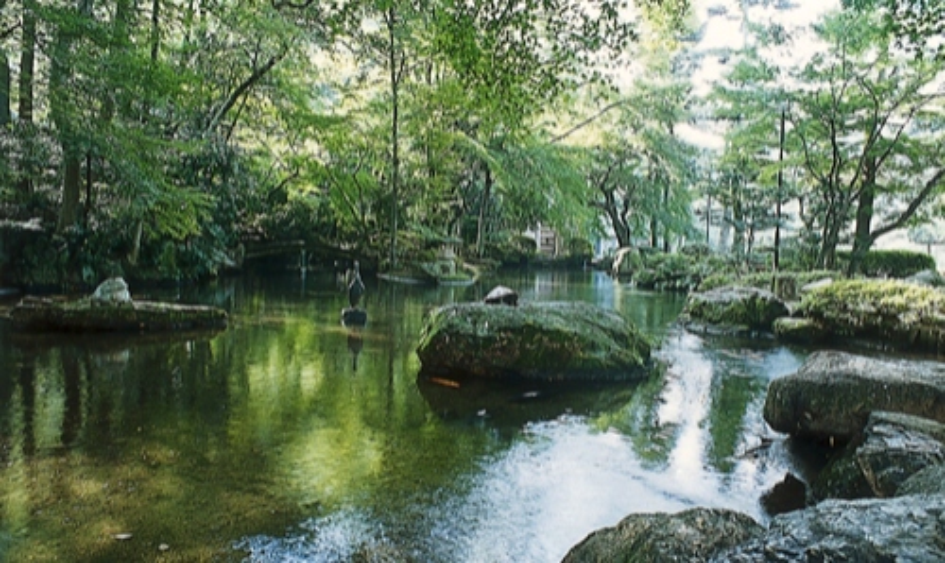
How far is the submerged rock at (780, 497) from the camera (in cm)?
442.2
